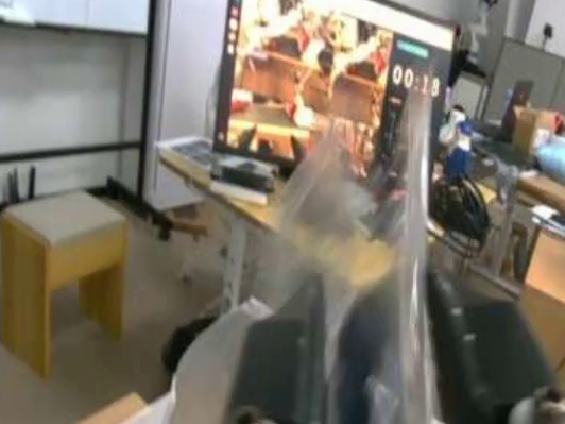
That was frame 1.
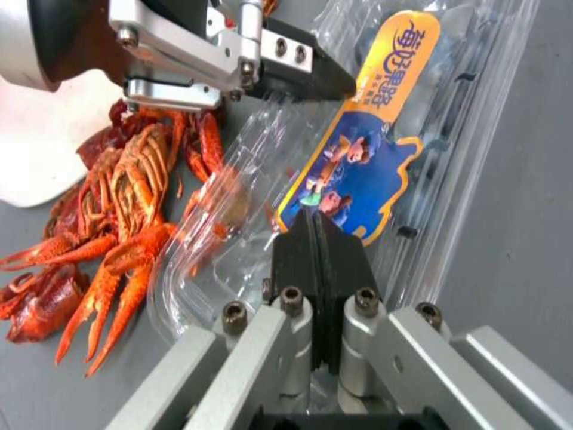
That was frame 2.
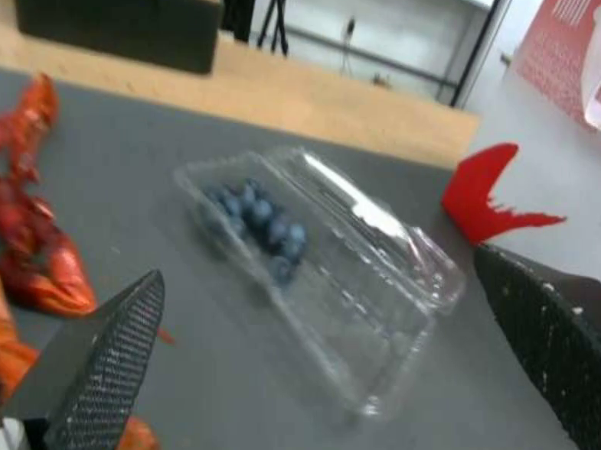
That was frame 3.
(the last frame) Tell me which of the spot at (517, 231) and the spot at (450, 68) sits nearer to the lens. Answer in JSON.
{"estimate": "spot at (517, 231)"}
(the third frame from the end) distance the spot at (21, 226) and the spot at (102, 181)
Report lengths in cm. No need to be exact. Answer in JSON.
{"estimate_cm": 127}
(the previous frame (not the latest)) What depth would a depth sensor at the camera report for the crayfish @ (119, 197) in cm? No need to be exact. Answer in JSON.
{"estimate_cm": 18}
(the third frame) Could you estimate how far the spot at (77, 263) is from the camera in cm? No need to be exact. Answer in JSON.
{"estimate_cm": 22}
